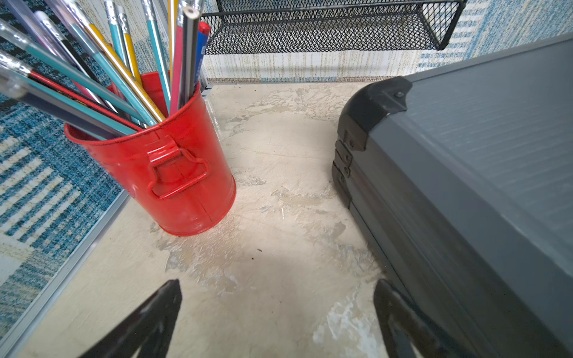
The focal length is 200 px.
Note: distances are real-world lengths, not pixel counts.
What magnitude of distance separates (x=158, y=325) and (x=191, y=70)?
5.01 inches

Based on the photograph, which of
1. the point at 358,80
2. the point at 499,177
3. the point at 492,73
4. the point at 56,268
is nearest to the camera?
the point at 499,177

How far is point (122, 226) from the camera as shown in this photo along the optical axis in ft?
0.714

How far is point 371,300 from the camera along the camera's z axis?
15.0cm

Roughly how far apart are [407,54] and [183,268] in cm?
44.4

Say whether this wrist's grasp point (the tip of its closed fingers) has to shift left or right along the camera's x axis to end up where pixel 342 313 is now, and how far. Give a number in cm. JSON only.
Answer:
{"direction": "right", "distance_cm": 4.8}

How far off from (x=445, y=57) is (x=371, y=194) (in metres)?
0.348

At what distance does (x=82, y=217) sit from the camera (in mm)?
263

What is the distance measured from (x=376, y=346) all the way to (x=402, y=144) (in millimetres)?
125

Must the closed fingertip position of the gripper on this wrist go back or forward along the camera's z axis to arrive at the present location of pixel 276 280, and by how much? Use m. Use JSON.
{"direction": "forward", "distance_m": 0.071}

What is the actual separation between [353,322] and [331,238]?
6.0 cm

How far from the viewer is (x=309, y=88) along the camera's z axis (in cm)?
35.6

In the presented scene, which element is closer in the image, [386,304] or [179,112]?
[386,304]

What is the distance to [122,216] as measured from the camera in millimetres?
226

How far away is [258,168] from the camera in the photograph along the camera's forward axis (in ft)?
0.813

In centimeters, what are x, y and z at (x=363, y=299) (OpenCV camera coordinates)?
(6.5, 8.9, 15.1)

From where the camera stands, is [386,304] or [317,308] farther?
[317,308]

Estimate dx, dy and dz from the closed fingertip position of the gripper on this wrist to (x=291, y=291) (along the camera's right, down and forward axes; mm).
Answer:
(11, 38, 65)

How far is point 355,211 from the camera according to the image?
0.603 ft

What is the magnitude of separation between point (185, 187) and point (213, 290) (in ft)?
0.278

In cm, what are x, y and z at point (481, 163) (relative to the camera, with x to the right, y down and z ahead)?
(9.6, -0.5, 9.4)

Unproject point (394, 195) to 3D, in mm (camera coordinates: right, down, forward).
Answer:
(73, 12, 124)

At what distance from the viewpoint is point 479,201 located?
3.39 inches

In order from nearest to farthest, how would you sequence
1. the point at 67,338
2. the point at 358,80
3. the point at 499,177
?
the point at 499,177
the point at 67,338
the point at 358,80

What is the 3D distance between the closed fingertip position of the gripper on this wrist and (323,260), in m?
0.089

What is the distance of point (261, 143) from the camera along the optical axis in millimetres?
277
